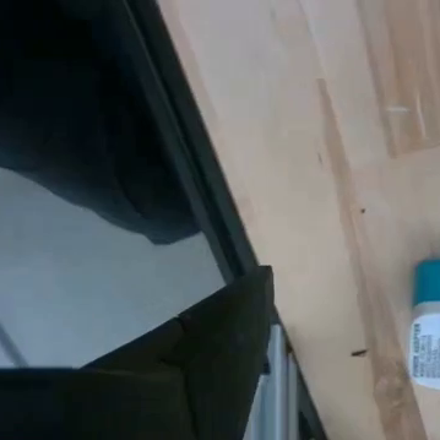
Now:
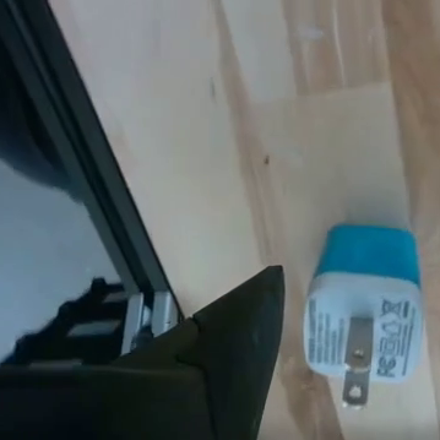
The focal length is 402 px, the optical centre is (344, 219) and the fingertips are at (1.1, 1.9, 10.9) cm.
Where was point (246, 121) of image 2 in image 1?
[347, 181]
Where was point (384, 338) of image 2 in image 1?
out of view
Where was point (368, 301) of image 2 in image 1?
out of view
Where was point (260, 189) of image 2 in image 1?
[357, 234]
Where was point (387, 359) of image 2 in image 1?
out of view
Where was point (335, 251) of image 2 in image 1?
[427, 283]
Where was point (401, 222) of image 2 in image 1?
out of view
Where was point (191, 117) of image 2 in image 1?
[302, 180]
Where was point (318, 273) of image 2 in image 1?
[417, 302]
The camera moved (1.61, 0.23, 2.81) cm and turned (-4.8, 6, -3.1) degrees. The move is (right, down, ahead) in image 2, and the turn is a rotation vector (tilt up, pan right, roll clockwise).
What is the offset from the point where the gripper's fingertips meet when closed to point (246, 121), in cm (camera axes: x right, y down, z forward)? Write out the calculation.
In image 1: (347, 181)
Lens distortion: small
Without the rotation = (347, 181) rotated by (4.8, -6, 3.1) degrees = (308, 145)
Shift in x = 308 - 246 = 62 px
Pixels from centre = 308 - 344 = -36 px
Depth = (focal length * move right - pixels from centre * move ahead) / shift = (402 * 1.61 - (-36) * 2.81) / 62 = (647.22 - (-101.16)) / 62 = 748.38 / 62 = 12.1 cm
Right of the camera = (x - centre x) * depth / focal length = (246 - 344) * 12.1 / 402 = -2.9 cm
Down from the camera = (y - centre y) * depth / focal length = (121 - 219) * 12.1 / 402 = -2.9 cm
Offset = (right, down, depth) - fingertips = (-2.9, -2.9, 12.1) - (1.1, 1.9, 10.9) = (-4.0, -4.8, 1.2) cm
Is that point where the fingertips would close? no
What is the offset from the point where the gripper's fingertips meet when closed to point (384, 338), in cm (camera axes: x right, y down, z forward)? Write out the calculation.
In image 1: out of view, so can't triangulate
Estimated depth ≈ 10.6 cm
Right of the camera = (x - centre x) * depth / focal length = (384 - 344) * 10.6 / 402 = 1.1 cm
Down from the camera = (y - centre y) * depth / focal length = (338 - 219) * 10.6 / 402 = 3.1 cm
Offset = (right, down, depth) - fingertips = (1.1, 3.1, 10.6) - (1.1, 1.9, 10.9) = (0.0, 1.2, -0.3) cm
Is that point where the fingertips would close? maybe
